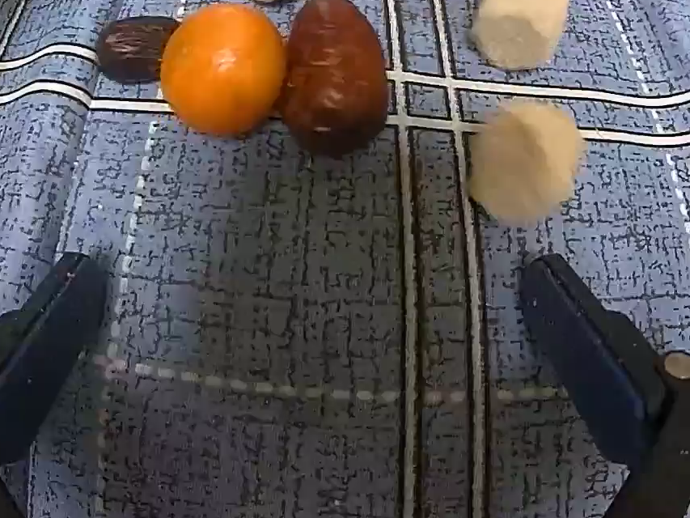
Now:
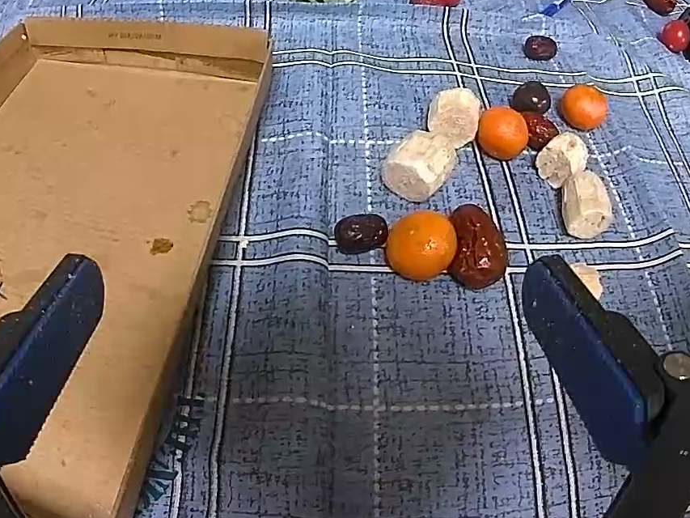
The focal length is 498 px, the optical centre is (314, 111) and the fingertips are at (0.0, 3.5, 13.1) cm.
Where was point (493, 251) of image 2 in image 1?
[347, 75]
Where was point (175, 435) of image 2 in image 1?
out of view
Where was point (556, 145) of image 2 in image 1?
out of view
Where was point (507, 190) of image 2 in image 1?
out of view
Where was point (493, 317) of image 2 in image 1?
[364, 212]
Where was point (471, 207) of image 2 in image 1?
out of view
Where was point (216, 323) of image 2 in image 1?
out of view
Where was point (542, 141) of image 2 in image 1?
out of view
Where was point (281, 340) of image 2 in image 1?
out of view
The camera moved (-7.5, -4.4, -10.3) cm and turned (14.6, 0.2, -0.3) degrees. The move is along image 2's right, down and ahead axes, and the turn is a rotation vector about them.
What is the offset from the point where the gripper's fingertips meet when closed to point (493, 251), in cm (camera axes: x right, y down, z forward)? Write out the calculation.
Match in image 1: (347, 75)
Lens distortion: too large to triangulate
Depth by eye ≈ 21.5 cm
Right of the camera ≈ 8.3 cm
Down from the camera ≈ 6.5 cm
Offset = (right, down, depth) − fingertips = (8.3, 6.5, 21.5) − (0.0, 3.5, 13.1) = (8.3, 3.0, 8.4) cm
Would closing now pinch that exact spot? no
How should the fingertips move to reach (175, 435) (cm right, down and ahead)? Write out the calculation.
Match in image 1: out of view, so can't triangulate
Depth by eye ≈ 17.0 cm
Right of the camera ≈ -5.8 cm
Down from the camera ≈ 13.5 cm
Offset = (right, down, depth) − fingertips = (-5.8, 13.5, 17.0) − (0.0, 3.5, 13.1) = (-5.8, 10.0, 3.9) cm
Would closing now pinch that exact spot? no
